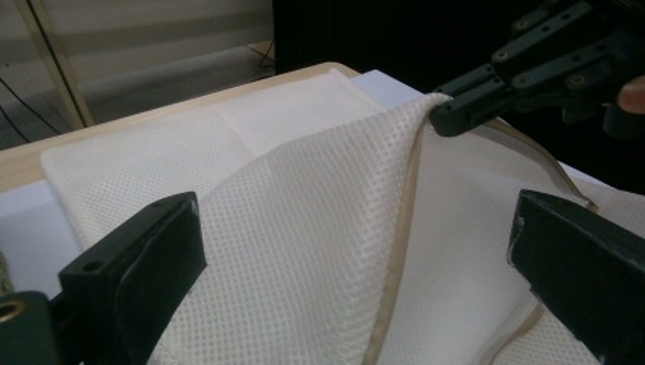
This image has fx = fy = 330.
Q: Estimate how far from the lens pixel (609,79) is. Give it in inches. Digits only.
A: 5.8
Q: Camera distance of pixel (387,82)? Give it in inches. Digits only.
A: 20.6
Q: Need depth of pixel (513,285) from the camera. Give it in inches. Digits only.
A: 10.7
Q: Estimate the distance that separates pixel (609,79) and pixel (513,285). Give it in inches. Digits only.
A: 7.3
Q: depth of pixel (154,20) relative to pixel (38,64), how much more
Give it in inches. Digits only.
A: 6.9
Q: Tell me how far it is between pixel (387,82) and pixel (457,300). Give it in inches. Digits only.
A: 14.4
